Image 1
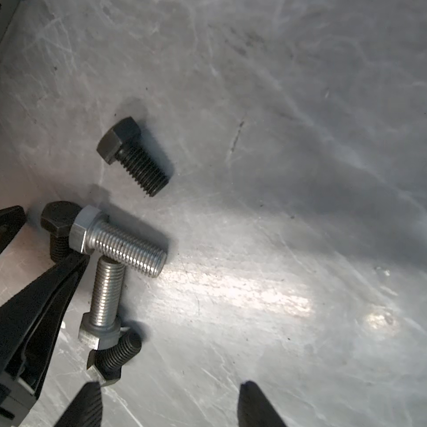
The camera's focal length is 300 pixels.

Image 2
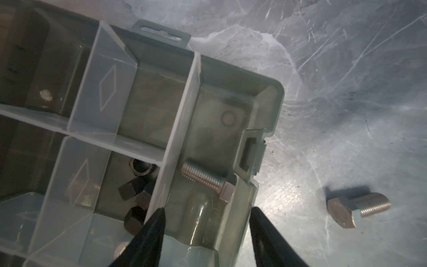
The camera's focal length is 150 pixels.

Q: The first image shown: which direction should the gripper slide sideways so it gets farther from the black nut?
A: right
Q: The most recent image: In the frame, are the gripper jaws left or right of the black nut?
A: right
